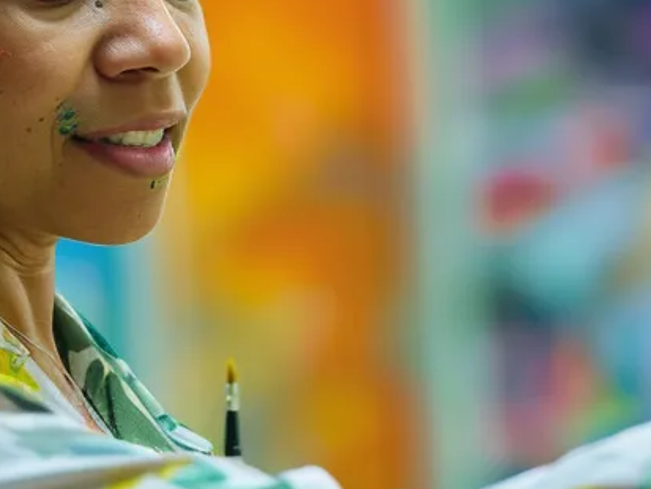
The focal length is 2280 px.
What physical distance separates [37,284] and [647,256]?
12.0 ft

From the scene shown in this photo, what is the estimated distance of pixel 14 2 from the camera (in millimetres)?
1268

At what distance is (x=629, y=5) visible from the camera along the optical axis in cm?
500

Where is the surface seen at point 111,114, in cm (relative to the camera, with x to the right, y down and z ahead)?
(-12, -7, 130)

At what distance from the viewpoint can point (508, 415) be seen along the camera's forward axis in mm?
5293

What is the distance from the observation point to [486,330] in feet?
17.5

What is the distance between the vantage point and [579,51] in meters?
5.09

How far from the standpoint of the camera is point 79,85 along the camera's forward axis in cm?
128

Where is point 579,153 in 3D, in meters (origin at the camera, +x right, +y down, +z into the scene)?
(0.57, -0.20, 5.09)

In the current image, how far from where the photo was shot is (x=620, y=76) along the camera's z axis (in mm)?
5023

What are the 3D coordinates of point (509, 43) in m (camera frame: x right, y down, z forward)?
(0.42, -0.46, 5.21)

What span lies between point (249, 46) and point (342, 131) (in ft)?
1.00

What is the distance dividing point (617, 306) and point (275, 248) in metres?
0.82

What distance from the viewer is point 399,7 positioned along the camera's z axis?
5.40 metres

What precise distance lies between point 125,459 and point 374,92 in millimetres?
4402

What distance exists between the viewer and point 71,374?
4.91 feet

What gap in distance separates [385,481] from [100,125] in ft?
13.7
